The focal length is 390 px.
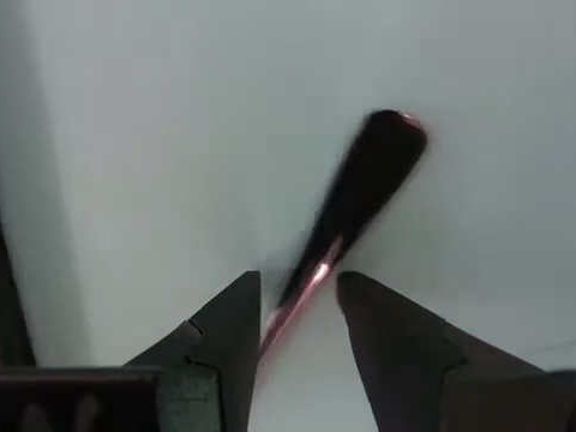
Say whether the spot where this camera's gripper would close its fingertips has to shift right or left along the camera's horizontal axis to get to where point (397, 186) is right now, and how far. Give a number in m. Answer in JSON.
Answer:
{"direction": "right", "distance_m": 0.021}

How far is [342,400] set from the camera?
0.120 meters

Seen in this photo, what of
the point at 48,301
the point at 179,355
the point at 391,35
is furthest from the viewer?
the point at 48,301

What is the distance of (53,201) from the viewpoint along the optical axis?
0.103m

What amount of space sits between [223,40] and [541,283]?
97 millimetres

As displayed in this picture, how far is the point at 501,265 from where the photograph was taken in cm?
10.0

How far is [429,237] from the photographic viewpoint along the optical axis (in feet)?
0.323

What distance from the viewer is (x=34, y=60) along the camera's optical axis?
0.293ft

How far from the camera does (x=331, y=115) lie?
0.089 meters

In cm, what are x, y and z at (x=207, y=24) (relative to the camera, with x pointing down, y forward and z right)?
(-4.2, 8.4, -1.8)

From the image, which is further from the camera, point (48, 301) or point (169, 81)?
point (48, 301)

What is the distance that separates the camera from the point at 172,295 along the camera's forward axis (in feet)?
0.365

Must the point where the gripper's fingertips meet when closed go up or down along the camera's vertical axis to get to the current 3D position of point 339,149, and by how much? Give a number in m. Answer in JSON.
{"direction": "up", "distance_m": 0.036}

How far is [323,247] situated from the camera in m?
0.102

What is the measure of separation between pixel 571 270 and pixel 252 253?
80mm

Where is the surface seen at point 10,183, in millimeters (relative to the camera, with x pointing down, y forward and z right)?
(-9, 102, -76)

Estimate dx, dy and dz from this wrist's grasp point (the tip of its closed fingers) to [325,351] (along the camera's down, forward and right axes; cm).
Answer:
(1.9, 0.4, 0.6)

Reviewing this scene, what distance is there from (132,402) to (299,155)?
0.068 m

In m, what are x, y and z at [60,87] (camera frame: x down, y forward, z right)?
(-0.031, 0.091, -0.055)

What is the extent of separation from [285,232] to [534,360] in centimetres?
7.8

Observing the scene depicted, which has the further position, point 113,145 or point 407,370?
point 113,145

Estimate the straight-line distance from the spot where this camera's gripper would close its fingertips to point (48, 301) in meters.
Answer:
0.080

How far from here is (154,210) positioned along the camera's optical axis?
0.102 metres

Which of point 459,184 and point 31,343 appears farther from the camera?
point 31,343

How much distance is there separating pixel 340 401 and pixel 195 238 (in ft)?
0.224

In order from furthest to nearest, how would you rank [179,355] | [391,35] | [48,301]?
[48,301]
[391,35]
[179,355]

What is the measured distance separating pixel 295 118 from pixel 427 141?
0.030 metres
